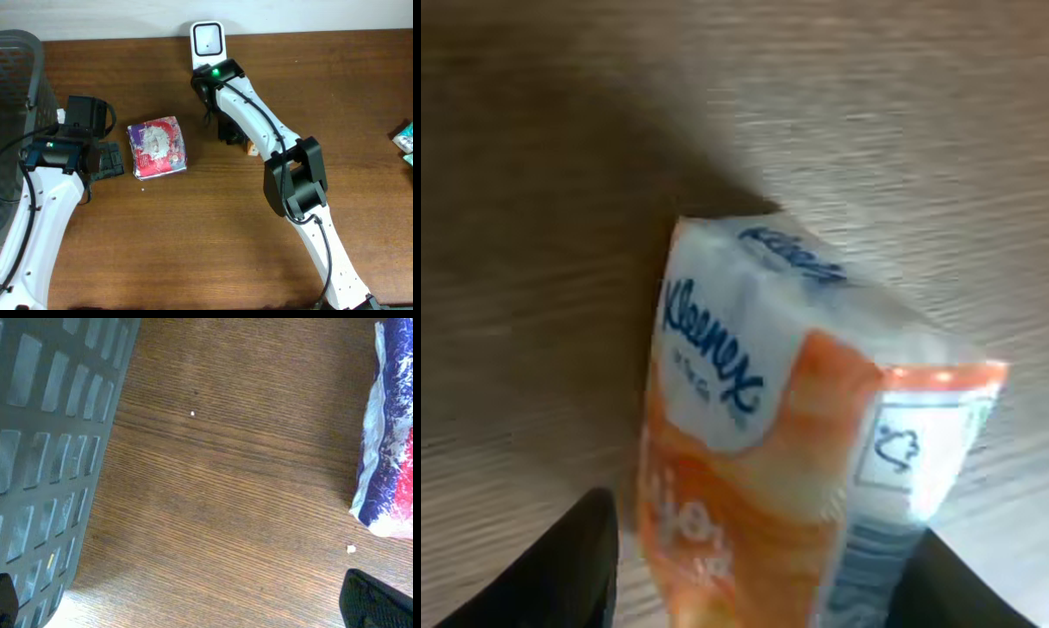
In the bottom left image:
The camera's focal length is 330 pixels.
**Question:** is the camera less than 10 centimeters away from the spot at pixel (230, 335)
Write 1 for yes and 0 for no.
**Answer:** 0

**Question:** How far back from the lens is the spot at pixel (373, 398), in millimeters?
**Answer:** 217 millimeters

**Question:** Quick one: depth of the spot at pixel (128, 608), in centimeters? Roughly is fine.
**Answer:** 27 centimeters

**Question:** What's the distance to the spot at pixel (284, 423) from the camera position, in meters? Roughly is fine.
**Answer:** 0.25 meters

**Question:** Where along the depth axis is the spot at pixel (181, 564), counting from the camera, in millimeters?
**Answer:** 266 millimeters

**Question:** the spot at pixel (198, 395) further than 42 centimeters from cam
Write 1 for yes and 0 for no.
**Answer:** 0

